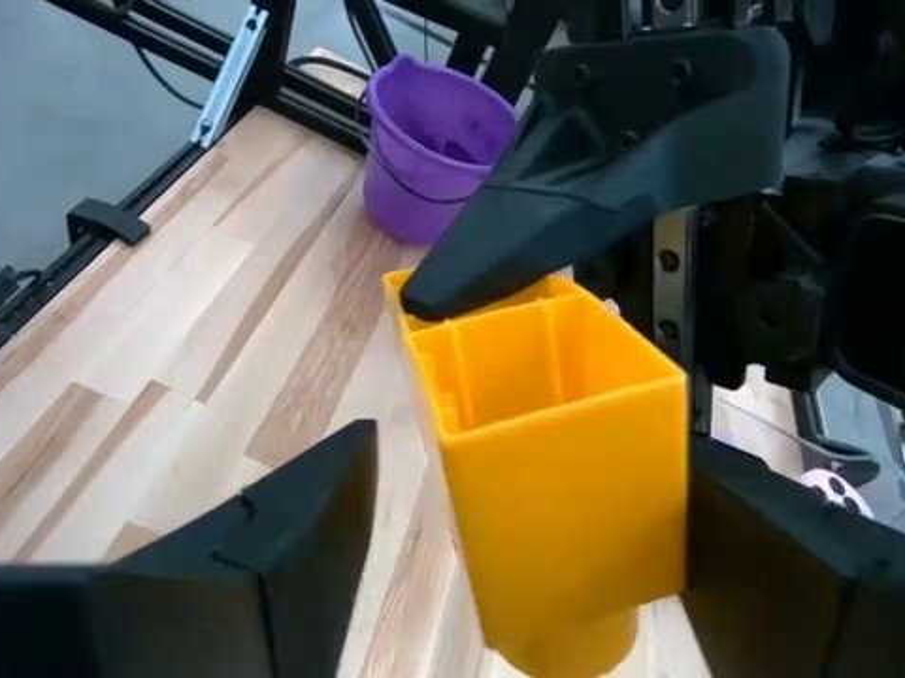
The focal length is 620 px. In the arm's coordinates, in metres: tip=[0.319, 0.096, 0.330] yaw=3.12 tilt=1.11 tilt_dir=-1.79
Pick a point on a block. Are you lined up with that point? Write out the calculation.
Block: at (559, 452)
Spot straight below the gripper: (515, 447)
Gap right in the picture: about -0.007 m (measured parallel to the ground, though from here the point appears right of the landing spot)
Gap up in the picture: about -0.017 m
Picture right, in the arm's axes = (cos(yaw), sin(yaw)) = (cos(3.12), sin(3.12)) = (-1.000, 0.022)
Picture up, in the arm's axes = (-sin(yaw), cos(yaw)) = (-0.022, -1.000)
Move = gap right * picture right + gap up * picture up = -0.007 * (-1.000, 0.022) + (-0.017) * (-0.022, -1.000) = (0.007, 0.017) m
Target = tip + move = (0.319, 0.096) + (0.007, 0.017) = (0.326, 0.113) m
Length of the move = sqrt(0.007^2 + 0.017^2) = 0.018 m
Lined up (within 0.02 m)? 0.018 < 0.02, so yes
